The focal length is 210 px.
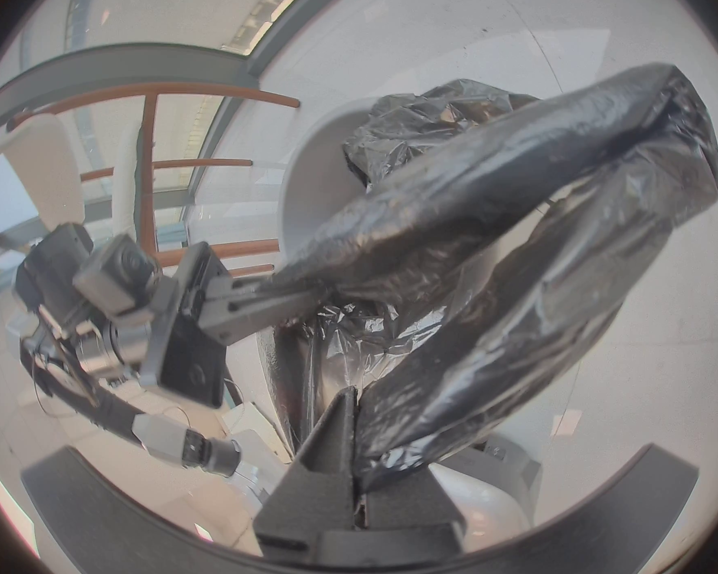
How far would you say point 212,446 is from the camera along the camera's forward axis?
0.304m

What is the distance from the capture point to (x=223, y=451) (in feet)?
1.019

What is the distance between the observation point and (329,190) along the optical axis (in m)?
0.230

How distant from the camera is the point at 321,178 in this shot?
218 mm

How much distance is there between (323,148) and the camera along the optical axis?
7.64 inches
